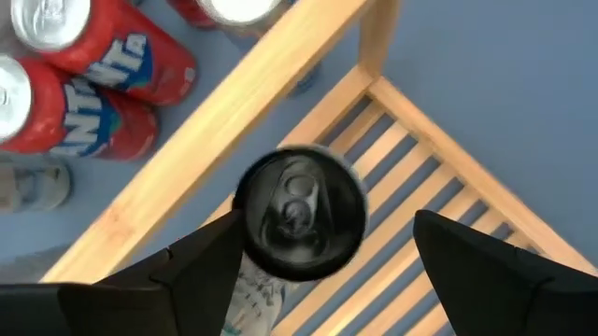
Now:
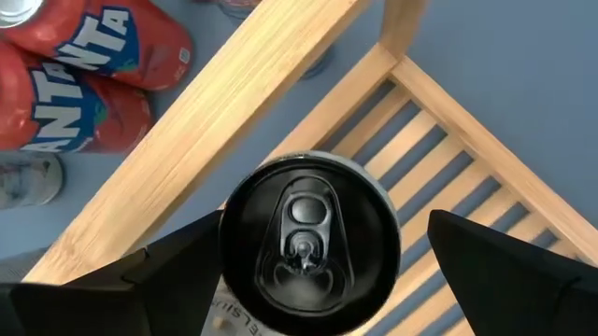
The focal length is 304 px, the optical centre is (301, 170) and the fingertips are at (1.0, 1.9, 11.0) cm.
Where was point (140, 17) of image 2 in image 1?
[155, 42]
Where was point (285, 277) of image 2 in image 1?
[282, 237]
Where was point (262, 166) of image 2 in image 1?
[265, 155]
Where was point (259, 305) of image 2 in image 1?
[261, 257]
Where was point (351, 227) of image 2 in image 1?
[333, 199]
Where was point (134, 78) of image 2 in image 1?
[145, 93]
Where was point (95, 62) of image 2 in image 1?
[116, 78]
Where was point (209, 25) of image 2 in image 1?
[211, 48]
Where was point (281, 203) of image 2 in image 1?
[280, 182]
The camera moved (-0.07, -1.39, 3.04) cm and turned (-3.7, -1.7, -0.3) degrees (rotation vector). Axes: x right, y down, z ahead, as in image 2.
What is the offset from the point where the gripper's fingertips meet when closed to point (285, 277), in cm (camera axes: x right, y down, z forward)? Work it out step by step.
Same point in image 1: (282, 237)
Lens distortion: small
Corrected for the turn = (282, 237) rotated by (3.7, 1.7, 0.3) degrees = (291, 217)
Disparity in y = 217 - 277 = -60 px
Pixels from centre = 217 - 170 = 47 px
Depth = (focal length * move down - pixels from centre * move ahead) / disparity = (304 * (-1.39) - 47 * 3.04) / (-60) = (-422.56 - 142.88) / (-60) = -565.44 / (-60) = 9.4 cm
Right of the camera = (x - centre x) * depth / focal length = (285 - 301) * 9.4 / 304 = -0.5 cm
Down from the camera = (y - centre y) * depth / focal length = (277 - 170) * 9.4 / 304 = 3.3 cm
Offset = (right, down, depth) - fingertips = (-0.5, 3.3, 9.4) - (1.0, 1.9, 11.0) = (-1.5, 1.4, -1.6) cm
Would the fingertips close on that exact spot? yes
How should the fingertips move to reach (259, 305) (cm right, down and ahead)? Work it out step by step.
Same point in image 1: (261, 257)
Lens distortion: small
Corrected for the turn = (261, 257) rotated by (3.7, 1.7, 0.3) degrees = (270, 236)
Disparity in y = 236 - 305 = -69 px
Pixels from centre = 236 - 170 = 66 px
Depth = (focal length * move down - pixels from centre * move ahead) / disparity = (304 * (-1.39) - 66 * 3.04) / (-69) = (-422.56 - 200.64) / (-69) = -623.2 / (-69) = 9.0 cm
Right of the camera = (x - centre x) * depth / focal length = (259 - 301) * 9.0 / 304 = -1.2 cm
Down from the camera = (y - centre y) * depth / focal length = (305 - 170) * 9.0 / 304 = 4.0 cm
Offset = (right, down, depth) - fingertips = (-1.2, 4.0, 9.0) - (1.0, 1.9, 11.0) = (-2.2, 2.1, -2.0) cm
Would the fingertips close on that exact spot? maybe
